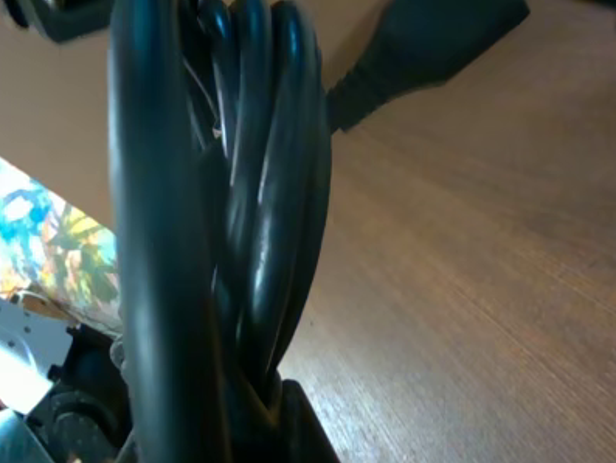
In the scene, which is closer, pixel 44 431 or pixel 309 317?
pixel 44 431

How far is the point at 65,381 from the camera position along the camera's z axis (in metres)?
0.375

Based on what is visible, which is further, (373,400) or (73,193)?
(73,193)

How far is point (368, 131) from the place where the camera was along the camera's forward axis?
638mm

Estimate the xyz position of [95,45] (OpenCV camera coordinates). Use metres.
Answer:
(-0.341, -0.299, 0.769)

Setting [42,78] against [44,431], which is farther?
[42,78]

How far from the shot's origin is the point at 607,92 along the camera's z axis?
0.389 m

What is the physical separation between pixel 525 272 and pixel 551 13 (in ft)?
0.963

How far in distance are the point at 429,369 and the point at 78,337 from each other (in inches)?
11.06

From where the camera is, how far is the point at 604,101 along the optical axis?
0.386 meters

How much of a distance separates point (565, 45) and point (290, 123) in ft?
1.494

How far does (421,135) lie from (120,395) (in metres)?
0.385

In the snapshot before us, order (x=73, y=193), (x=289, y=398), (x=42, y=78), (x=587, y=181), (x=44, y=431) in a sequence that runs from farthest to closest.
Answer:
1. (x=73, y=193)
2. (x=42, y=78)
3. (x=44, y=431)
4. (x=587, y=181)
5. (x=289, y=398)

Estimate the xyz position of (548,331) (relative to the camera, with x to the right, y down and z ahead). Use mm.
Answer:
(137, 58, 309)

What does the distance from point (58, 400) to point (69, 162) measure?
561 mm

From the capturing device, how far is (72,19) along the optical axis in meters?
0.173

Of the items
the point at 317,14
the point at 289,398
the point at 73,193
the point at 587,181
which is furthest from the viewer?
the point at 317,14

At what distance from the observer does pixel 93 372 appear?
399 mm

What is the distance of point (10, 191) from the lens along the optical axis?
2153 mm

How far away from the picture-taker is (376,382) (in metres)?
0.377

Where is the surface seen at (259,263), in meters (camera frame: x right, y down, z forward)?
(-0.008, 0.005, 0.086)

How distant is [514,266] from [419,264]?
82 millimetres

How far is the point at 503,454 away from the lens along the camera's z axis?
28.4 centimetres
